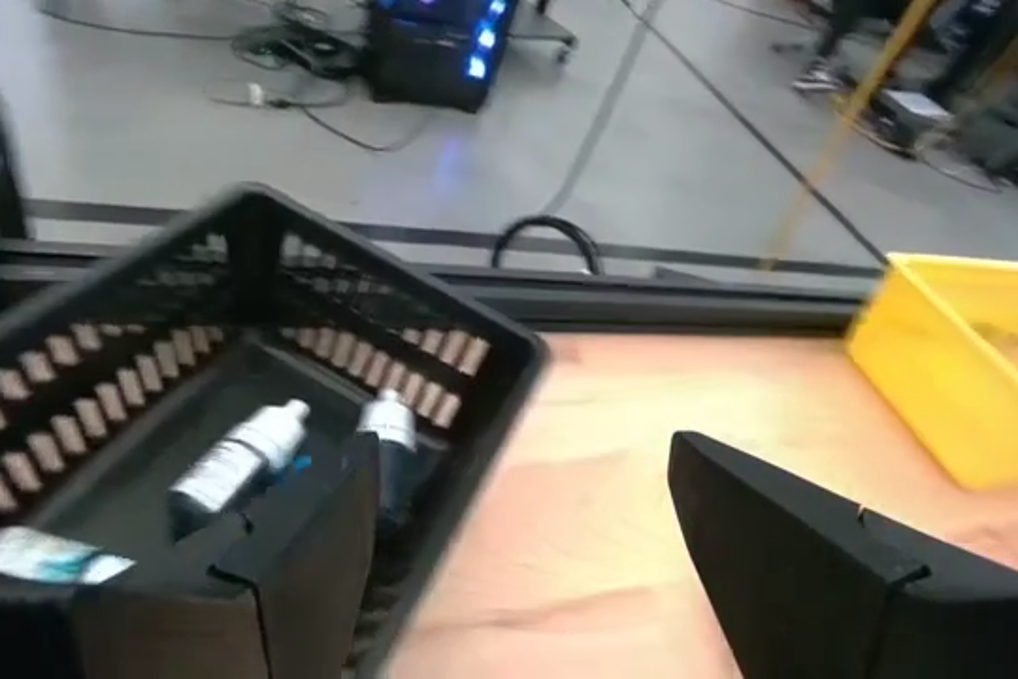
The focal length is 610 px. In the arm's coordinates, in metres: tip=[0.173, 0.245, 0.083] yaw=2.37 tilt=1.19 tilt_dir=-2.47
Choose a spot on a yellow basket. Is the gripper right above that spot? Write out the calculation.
Yellow basket: pixel (958, 331)
Spot straight below the gripper: (464, 545)
Offset right in the picture ≈ 0.224 m
Offset up in the picture ≈ 0.133 m
Picture right, in the arm's axes = (cos(yaw), sin(yaw)) = (cos(2.37), sin(2.37)) = (-0.717, 0.697)
Picture up, in the arm's axes = (-sin(yaw), cos(yaw)) = (-0.697, -0.717)
Move = offset right × picture right + offset up × picture up = 0.224 × (-0.717, 0.697) + 0.133 × (-0.697, -0.717) = (-0.253, 0.061) m
Goal = tip + move = (0.173, 0.245) + (-0.253, 0.061) = (-0.080, 0.306) m
Length of the move = √((-0.253)² + 0.061²) = 0.260 m
Lined up (within 0.02 m)? 0.260 ≥ 0.02, so no
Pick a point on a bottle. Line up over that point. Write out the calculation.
Bottle: pixel (255, 451)
Spot straight below the gripper: (464, 545)
Offset right in the picture ≈ -0.051 m
Offset up in the picture ≈ 0.041 m
Picture right, in the arm's axes = (cos(yaw), sin(yaw)) = (cos(2.37), sin(2.37)) = (-0.717, 0.697)
Picture up, in the arm's axes = (-sin(yaw), cos(yaw)) = (-0.697, -0.717)
Move = offset right × picture right + offset up × picture up = -0.051 × (-0.717, 0.697) + 0.041 × (-0.697, -0.717) = (0.008, -0.065) m
Goal = tip + move = (0.173, 0.245) + (0.008, -0.065) = (0.181, 0.180) m
Length of the move = √(0.008² + (-0.065)²) = 0.065 m
Lined up before the move (within 0.02 m)? 0.065 ≥ 0.02, so no
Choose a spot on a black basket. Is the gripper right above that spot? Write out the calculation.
Black basket: pixel (40, 432)
Spot straight below the gripper: (464, 545)
Offset right in the picture ≈ -0.102 m
Offset up in the picture ≈ 0.029 m
Picture right, in the arm's axes = (cos(yaw), sin(yaw)) = (cos(2.37), sin(2.37)) = (-0.717, 0.697)
Picture up, in the arm's axes = (-sin(yaw), cos(yaw)) = (-0.697, -0.717)
Move = offset right × picture right + offset up × picture up = -0.102 × (-0.717, 0.697) + 0.029 × (-0.697, -0.717) = (0.053, -0.092) m
Goal = tip + move = (0.173, 0.245) + (0.053, -0.092) = (0.226, 0.153) m
Length of the move = √(0.053² + (-0.092)²) = 0.106 m
Lined up (within 0.02 m)? 0.106 ≥ 0.02, so no
